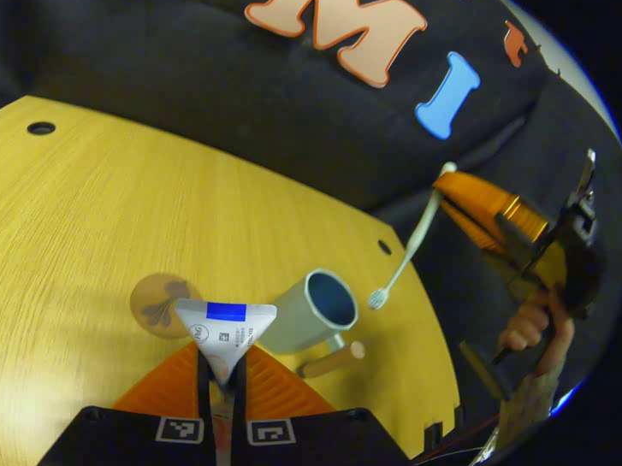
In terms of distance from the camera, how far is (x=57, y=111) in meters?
0.299

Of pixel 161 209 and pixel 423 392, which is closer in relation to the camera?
pixel 161 209

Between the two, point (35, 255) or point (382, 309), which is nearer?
point (35, 255)

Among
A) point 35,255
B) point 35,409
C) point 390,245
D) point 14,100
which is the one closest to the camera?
point 35,409

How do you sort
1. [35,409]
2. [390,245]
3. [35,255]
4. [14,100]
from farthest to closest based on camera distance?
1. [390,245]
2. [14,100]
3. [35,255]
4. [35,409]

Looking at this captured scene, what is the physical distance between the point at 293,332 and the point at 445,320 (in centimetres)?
76.3

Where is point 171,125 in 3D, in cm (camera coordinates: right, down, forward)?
(-26.2, -25.2, 45.6)

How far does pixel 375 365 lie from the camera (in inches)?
15.07

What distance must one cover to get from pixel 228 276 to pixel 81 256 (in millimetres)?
183

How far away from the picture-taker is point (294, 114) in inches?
20.24

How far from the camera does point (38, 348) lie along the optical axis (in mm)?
122

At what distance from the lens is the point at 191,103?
43.2 centimetres

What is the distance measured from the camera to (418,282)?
2.351 feet

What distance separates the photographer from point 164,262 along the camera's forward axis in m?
0.283

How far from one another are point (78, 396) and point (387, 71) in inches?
29.09

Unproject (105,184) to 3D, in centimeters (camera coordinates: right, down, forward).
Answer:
(-27.4, -8.0, 29.0)

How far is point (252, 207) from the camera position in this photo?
0.473 metres

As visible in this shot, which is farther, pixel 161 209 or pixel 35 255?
pixel 161 209

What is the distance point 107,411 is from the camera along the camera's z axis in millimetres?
48

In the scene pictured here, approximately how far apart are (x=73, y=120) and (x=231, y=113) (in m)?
0.314

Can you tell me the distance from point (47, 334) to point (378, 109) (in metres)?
0.695

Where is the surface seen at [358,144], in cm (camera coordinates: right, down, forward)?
(12.1, -23.0, 60.6)

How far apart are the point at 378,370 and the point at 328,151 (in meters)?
0.509
